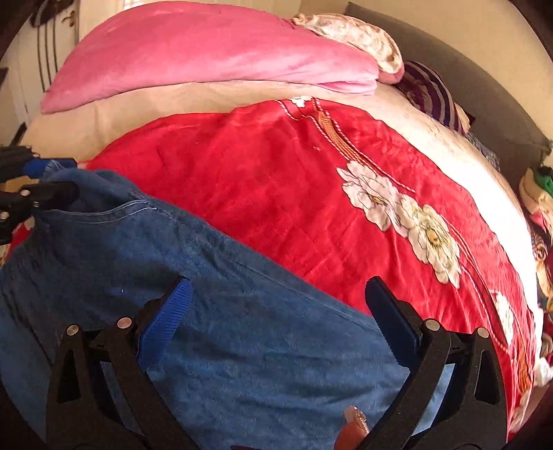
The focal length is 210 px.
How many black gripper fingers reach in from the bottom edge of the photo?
Two

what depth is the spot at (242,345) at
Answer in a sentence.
The camera sees the spot at (242,345) at a depth of 4.1 inches.

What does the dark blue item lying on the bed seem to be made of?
Fabric

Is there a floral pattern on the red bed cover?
Yes

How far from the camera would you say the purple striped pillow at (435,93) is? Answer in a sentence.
The camera is separated from the purple striped pillow at (435,93) by 30.7 inches.

